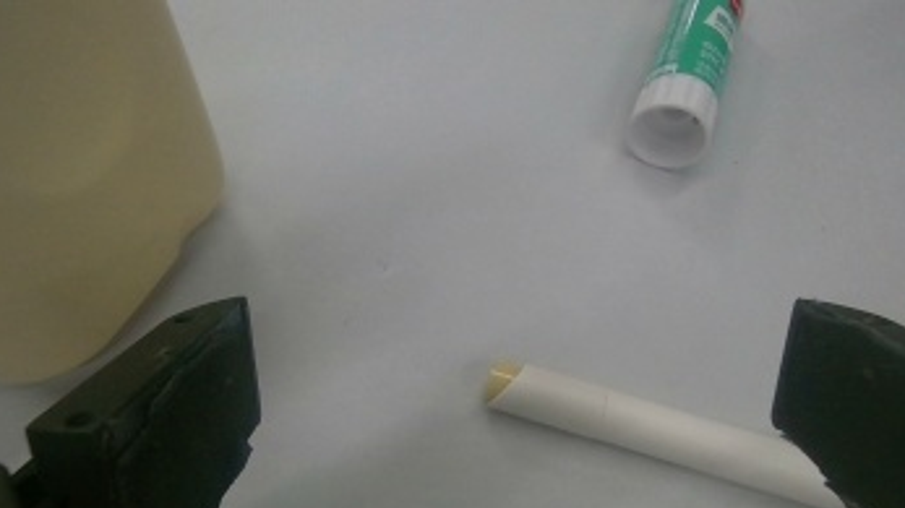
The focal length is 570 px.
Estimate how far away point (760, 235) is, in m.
0.176
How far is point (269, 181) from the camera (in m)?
0.173
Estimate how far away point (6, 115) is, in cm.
9.0
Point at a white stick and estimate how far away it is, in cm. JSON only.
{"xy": [661, 428], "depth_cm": 13.4}
